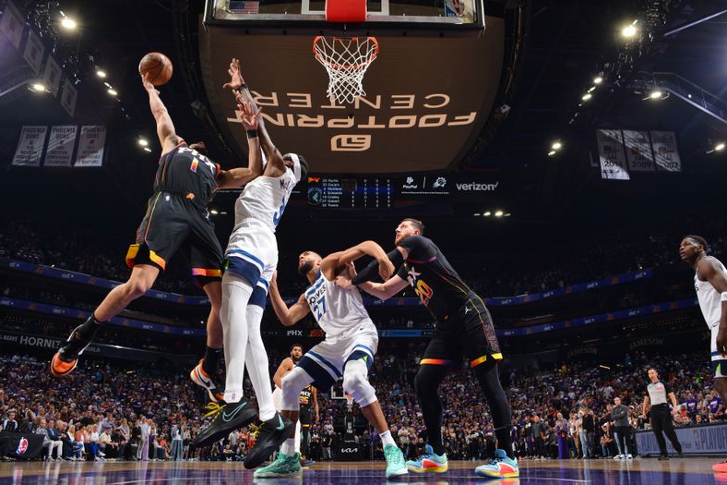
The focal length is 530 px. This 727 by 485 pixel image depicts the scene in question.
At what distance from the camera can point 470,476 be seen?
15.2ft

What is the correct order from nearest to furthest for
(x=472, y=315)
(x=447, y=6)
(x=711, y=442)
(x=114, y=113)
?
1. (x=472, y=315)
2. (x=447, y=6)
3. (x=711, y=442)
4. (x=114, y=113)

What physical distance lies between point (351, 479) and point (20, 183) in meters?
29.1

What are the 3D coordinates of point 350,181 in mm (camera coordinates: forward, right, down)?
(19738, -503, -2283)

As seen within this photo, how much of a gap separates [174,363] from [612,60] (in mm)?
28499

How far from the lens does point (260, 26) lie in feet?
23.6

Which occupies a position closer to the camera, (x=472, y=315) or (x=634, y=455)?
(x=472, y=315)

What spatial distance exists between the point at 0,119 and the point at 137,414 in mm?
13704

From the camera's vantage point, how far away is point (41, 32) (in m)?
14.6

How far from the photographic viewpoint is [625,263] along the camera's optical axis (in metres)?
30.7

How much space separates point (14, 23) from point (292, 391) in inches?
546

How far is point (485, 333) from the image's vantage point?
15.3ft

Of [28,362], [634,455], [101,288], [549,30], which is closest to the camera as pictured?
[634,455]

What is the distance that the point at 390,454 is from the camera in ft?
12.7

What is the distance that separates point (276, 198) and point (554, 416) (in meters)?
18.9

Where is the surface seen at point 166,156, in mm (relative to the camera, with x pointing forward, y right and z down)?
(3981, -1490, -649)

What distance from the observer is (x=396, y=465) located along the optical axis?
12.5ft

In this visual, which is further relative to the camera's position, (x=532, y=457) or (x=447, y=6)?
(x=532, y=457)

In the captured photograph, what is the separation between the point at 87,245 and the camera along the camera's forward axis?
32123 millimetres

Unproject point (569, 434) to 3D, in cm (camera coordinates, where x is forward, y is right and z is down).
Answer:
(1719, 674, 627)

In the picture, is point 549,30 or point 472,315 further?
point 549,30

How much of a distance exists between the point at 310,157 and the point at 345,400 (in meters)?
15.5

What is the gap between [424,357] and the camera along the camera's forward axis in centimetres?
500
